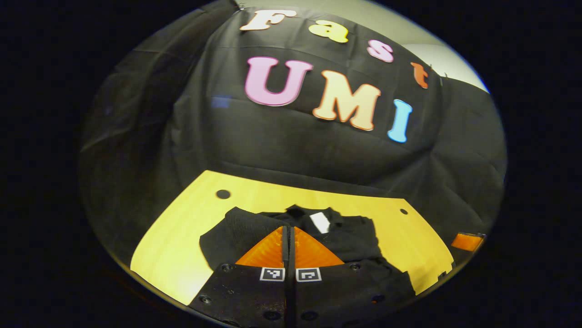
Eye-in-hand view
Q1. is the point at (x=198, y=105) behind the yellow table at (x=182, y=237) depth-wise
A1. yes

Q2. What is the depth value of the point at (x=318, y=156)?
A2. It's roughly 65.9 cm from the lens.

